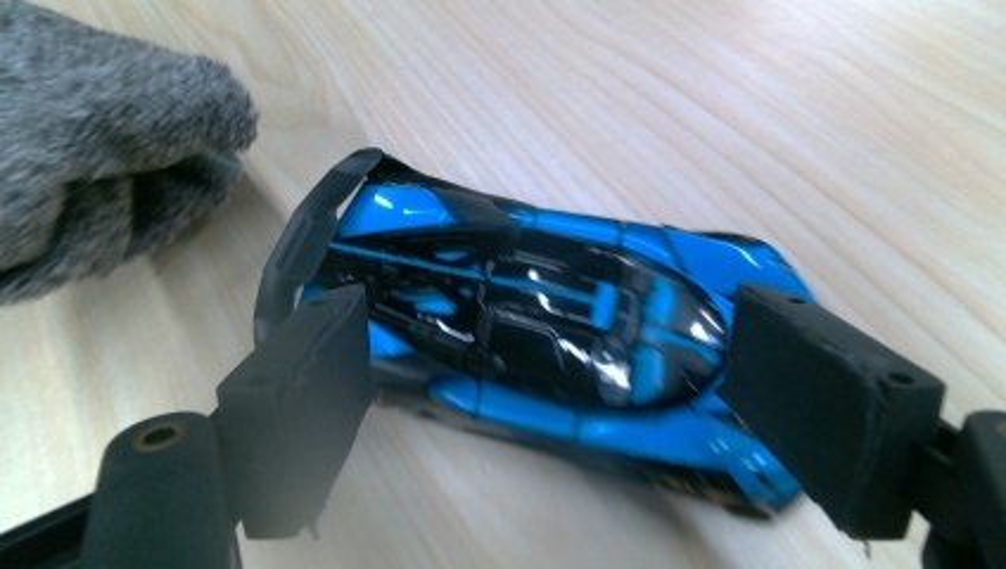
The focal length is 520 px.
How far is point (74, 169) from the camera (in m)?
0.129
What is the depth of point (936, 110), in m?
0.177
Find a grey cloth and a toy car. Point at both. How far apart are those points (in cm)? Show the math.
Grey cloth: pixel (126, 114), depth ~ 13.2 cm
Toy car: pixel (554, 314), depth ~ 12.5 cm
Gap across the image ~ 12.1 cm
Depth gap = 13.2 - 12.5 = 0.7 cm
Straight-line distance = sqrt(gap across the image**2 + depth gap**2) = sqrt(12.1**2 + 0.7**2) = 12.1 cm
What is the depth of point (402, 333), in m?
0.131
